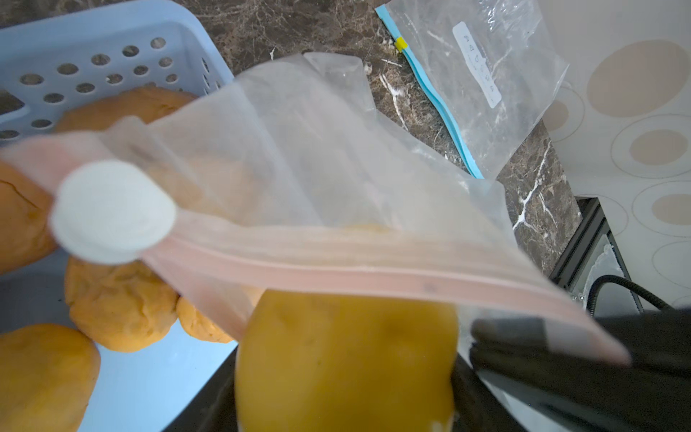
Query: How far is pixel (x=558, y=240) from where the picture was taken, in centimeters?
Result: around 41.9 cm
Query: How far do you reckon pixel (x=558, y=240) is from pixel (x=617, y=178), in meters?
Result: around 0.181 m
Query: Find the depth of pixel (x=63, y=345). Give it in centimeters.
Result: around 13.0 cm
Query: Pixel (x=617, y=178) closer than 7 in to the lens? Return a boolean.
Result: false
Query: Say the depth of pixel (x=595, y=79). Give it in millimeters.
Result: around 413 mm
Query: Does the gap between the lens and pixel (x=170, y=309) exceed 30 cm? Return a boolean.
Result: false
